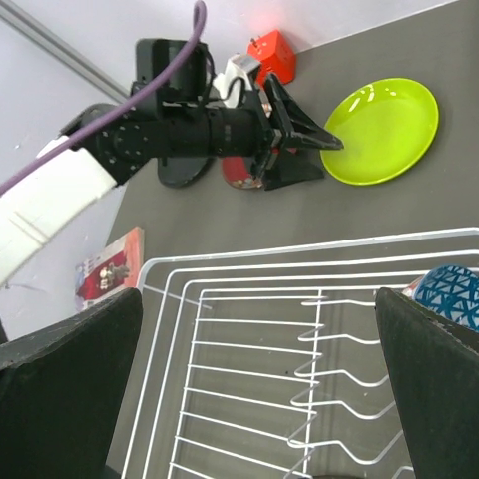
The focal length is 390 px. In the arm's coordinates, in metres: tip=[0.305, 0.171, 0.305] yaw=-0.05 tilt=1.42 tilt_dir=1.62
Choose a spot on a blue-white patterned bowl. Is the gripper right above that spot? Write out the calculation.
Blue-white patterned bowl: pixel (451, 289)
Where the gripper would land: (441, 392)
Offset right in the picture ≈ 0.038 m
Offset up in the picture ≈ 0.070 m
Picture right, in the arm's axes = (cos(yaw), sin(yaw)) = (cos(-0.05), sin(-0.05)) = (0.999, -0.050)
Picture up, in the arm's axes = (-sin(yaw), cos(yaw)) = (0.050, 0.999)
Move = offset right * picture right + offset up * picture up = 0.038 * (0.999, -0.050) + 0.070 * (0.050, 0.999) = (0.041, 0.068) m
Target = tip + move = (0.305, 0.171) + (0.041, 0.068) = (0.346, 0.239) m
Length of the move = sqrt(0.041^2 + 0.068^2) = 0.079 m
Lined up (within 0.02 m)? 0.079 >= 0.02, so no
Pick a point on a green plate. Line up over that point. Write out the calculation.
Green plate: pixel (386, 122)
Where the gripper would land: (441, 392)
Offset right in the picture ≈ 0.007 m (measured in the arm's xy plane; from this camera angle, the point appears left of the landing spot)
Offset up in the picture ≈ 0.323 m
Picture right, in the arm's axes = (cos(yaw), sin(yaw)) = (cos(-0.05), sin(-0.05)) = (0.999, -0.050)
Picture up, in the arm's axes = (-sin(yaw), cos(yaw)) = (0.050, 0.999)
Move = offset right * picture right + offset up * picture up = 0.007 * (0.999, -0.050) + 0.323 * (0.050, 0.999) = (0.023, 0.322) m
Target = tip + move = (0.305, 0.171) + (0.023, 0.322) = (0.328, 0.493) m
Length of the move = sqrt(0.023^2 + 0.322^2) = 0.323 m
Lined up already (within 0.02 m)? 0.323 >= 0.02, so no
